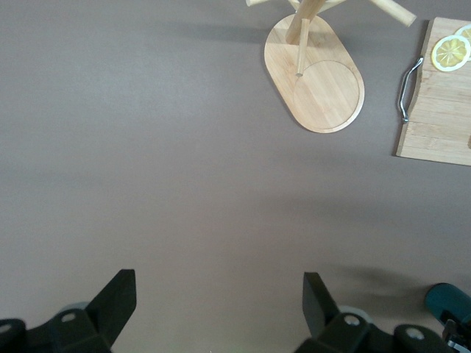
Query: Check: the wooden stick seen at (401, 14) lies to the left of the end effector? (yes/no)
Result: No.
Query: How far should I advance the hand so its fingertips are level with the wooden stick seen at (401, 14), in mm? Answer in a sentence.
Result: Along the tool axis, the wooden stick seen at (401, 14) sits beyond the tool tip by 99 mm.
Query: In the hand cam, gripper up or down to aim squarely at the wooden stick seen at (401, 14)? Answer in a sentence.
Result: In the camera picture, the jaws need to travel toward the wooden stick seen at (401, 14) by going up.
